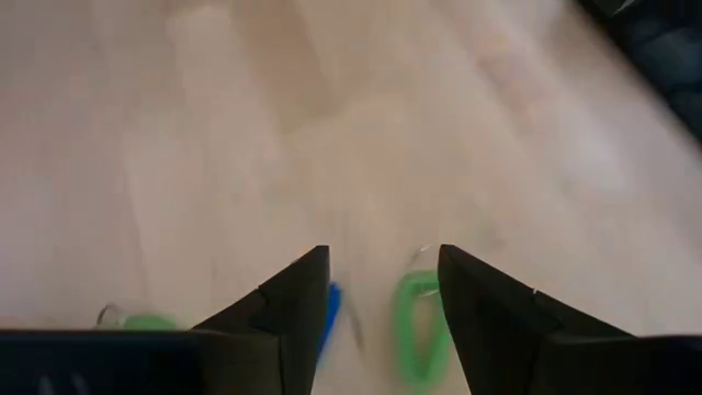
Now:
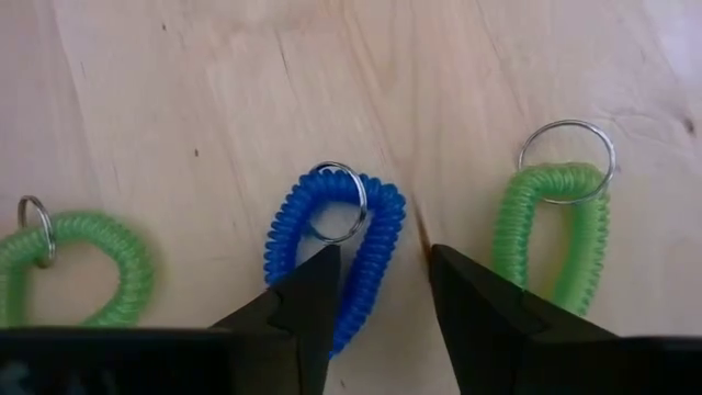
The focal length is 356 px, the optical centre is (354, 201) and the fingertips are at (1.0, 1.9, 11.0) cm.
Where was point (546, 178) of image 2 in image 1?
[420, 280]
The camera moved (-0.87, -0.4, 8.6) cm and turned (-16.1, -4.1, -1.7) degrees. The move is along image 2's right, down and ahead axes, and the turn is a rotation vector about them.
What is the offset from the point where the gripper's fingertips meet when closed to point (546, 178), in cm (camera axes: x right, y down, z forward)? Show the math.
In image 1: (420, 280)
Lens distortion: small
With the camera's turn undone = (420, 280) rotated by (16.1, 4.1, 1.7) degrees = (444, 181)
Shift in x = 444 - 546 = -102 px
Pixels from centre = 444 - 354 = 90 px
Depth = (focal length × move right - pixels from centre × move ahead) / shift = (356 × (-0.87) - 90 × 8.6) / (-102) = (-309.72 - 774) / (-102) = -1083.72 / (-102) = 10.6 cm
Right of the camera = (x - centre x) × depth / focal length = (546 - 354) × 10.6 / 356 = 5.7 cm
Down from the camera = (y - centre y) × depth / focal length = (178 - 201) × 10.6 / 356 = -0.7 cm
Offset = (right, down, depth) - fingertips = (5.7, -0.7, 10.6) - (1.0, 1.9, 11.0) = (4.7, -2.6, -0.4) cm
Between the fingers? no
